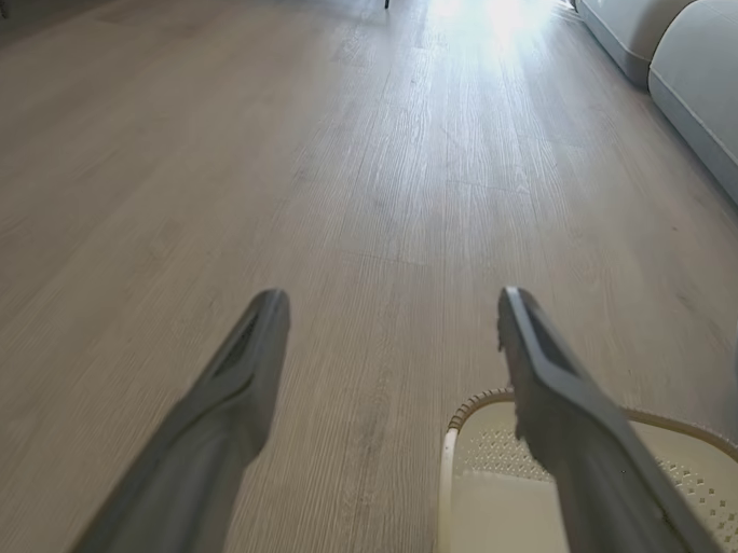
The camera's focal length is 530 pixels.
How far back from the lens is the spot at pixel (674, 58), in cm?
138.8 cm
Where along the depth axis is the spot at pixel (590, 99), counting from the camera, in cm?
158.2 cm
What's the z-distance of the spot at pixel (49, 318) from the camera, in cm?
69.3 cm
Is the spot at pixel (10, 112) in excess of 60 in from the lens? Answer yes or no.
no
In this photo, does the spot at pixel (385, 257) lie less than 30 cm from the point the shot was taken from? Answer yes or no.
no
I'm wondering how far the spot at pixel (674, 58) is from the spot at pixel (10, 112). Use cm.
165.7 cm
